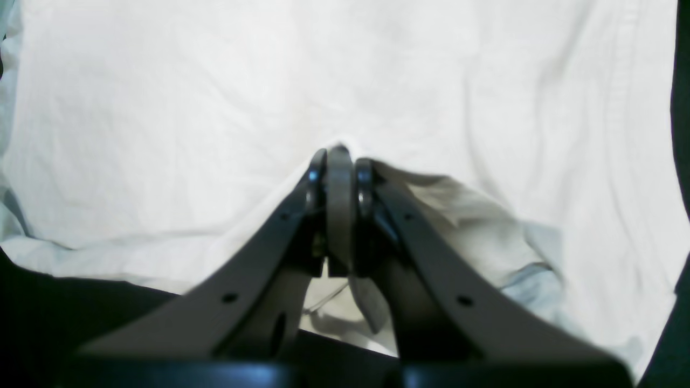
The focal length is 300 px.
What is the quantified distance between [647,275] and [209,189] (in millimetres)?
276

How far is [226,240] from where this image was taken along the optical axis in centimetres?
23.2

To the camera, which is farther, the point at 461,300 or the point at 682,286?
the point at 682,286

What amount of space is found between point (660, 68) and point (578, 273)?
0.337 ft

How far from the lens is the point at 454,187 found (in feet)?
0.526

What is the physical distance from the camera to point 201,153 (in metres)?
0.241

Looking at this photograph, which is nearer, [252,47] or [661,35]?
[661,35]

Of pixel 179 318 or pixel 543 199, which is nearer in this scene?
pixel 179 318

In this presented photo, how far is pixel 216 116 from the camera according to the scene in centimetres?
23.4

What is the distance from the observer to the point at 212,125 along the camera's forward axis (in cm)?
23.6

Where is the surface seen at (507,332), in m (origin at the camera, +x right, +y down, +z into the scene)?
(0.028, 0.024, 0.051)

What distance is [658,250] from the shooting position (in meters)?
0.135

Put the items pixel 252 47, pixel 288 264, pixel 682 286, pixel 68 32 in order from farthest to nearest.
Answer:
pixel 68 32 → pixel 252 47 → pixel 682 286 → pixel 288 264

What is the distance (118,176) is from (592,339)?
0.377 meters

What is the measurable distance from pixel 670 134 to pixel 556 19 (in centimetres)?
7.6

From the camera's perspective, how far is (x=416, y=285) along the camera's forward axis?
0.223 ft

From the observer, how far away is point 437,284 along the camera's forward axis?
62 mm

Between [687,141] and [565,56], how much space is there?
0.065 metres

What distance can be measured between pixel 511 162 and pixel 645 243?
6.9 cm

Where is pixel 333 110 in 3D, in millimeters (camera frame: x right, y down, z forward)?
(-8, -56, 196)

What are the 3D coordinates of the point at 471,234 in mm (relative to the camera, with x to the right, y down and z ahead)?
(67, 21, 158)

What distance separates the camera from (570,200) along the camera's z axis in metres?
0.148

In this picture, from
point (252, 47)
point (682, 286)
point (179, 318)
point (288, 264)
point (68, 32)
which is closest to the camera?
point (179, 318)
